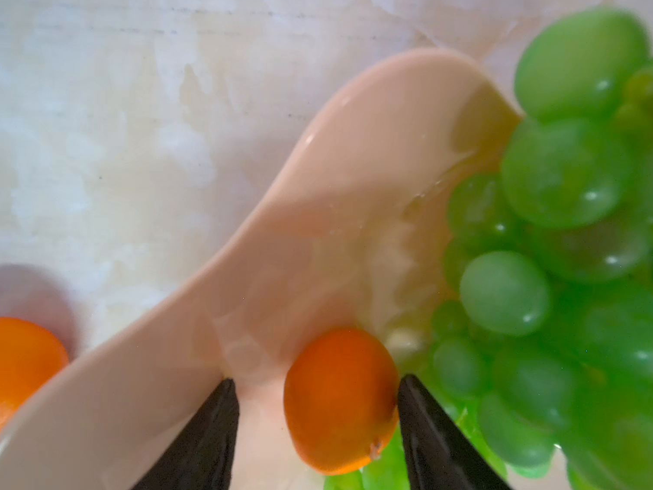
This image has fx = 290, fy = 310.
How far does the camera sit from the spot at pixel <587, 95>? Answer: 5.1 cm
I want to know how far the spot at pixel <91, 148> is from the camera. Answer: 10.7 cm
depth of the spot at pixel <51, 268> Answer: 11.2 cm
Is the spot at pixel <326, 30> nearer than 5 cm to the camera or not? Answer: no
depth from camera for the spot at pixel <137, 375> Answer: 6.8 cm
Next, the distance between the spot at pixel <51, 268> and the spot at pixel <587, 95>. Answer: 16.8 cm
